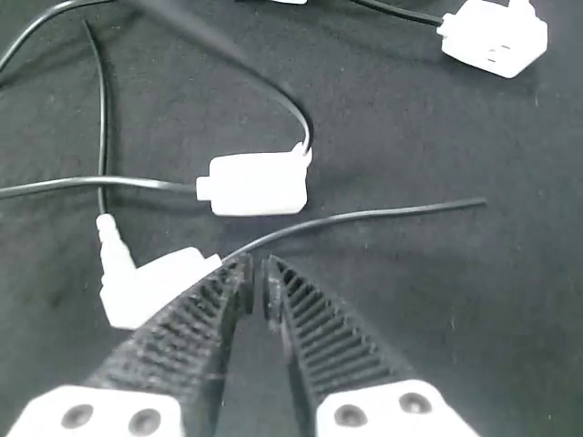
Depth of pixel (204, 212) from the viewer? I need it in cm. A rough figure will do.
23

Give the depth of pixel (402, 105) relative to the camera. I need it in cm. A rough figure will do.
24

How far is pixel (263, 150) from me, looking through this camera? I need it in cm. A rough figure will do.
24

